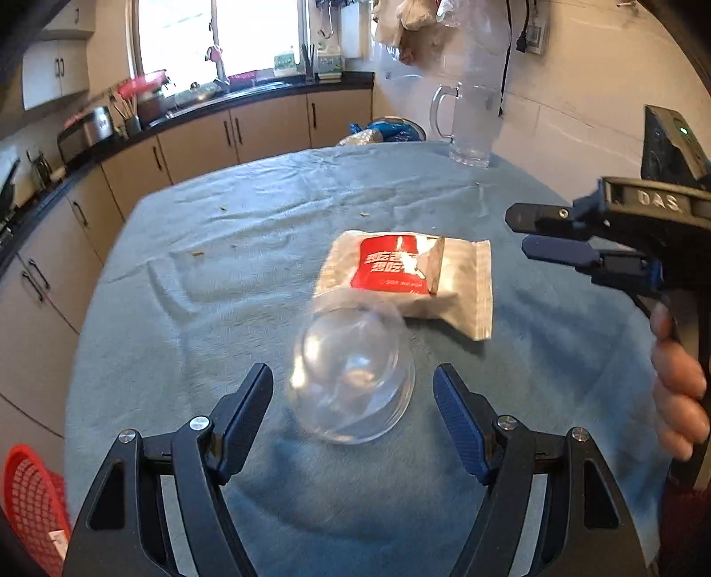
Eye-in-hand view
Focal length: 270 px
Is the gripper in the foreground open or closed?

The gripper is open.

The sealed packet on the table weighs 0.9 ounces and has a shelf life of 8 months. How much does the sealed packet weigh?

The sealed packet weighs 0.9 ounces.

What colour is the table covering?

The table covering is blue.

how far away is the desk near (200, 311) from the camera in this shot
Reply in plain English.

Looks like 18.9 centimeters.

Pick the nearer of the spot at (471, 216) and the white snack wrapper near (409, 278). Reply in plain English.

The white snack wrapper near (409, 278), by the look of it.

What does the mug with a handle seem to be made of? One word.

Glass

